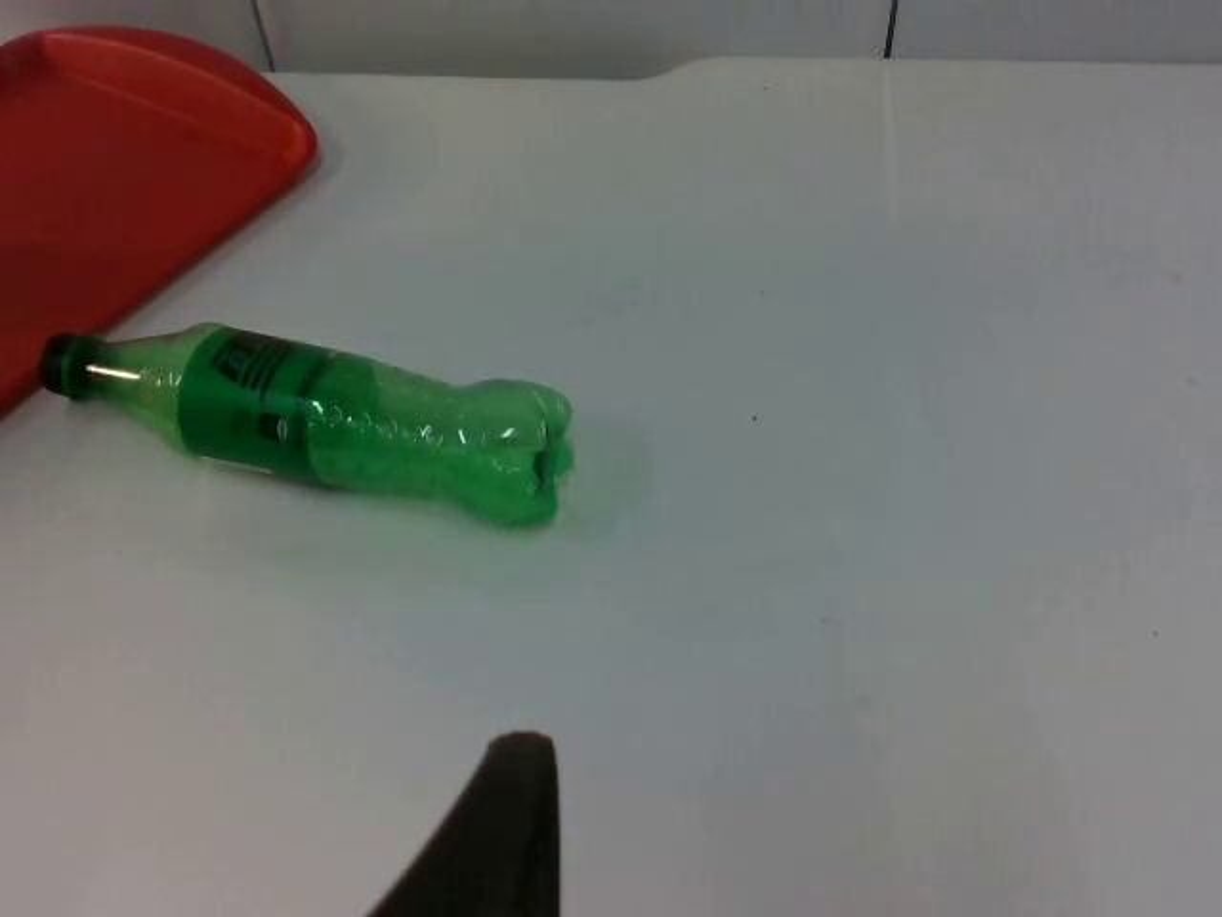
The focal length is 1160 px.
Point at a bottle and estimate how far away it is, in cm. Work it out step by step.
Location: (308, 411)
Endpoints: (45, 352), (569, 464)
Span in pixels = √((569 − 45)² + (464 − 352)²) = 536 px
Real span ≈ 23.7 cm
Depth = focal length × real span ÷ span in pixels = 1160 × 23.7 ÷ 536 = 51.3 cm
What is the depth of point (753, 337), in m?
0.563
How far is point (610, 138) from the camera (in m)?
0.678
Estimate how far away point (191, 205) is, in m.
0.642
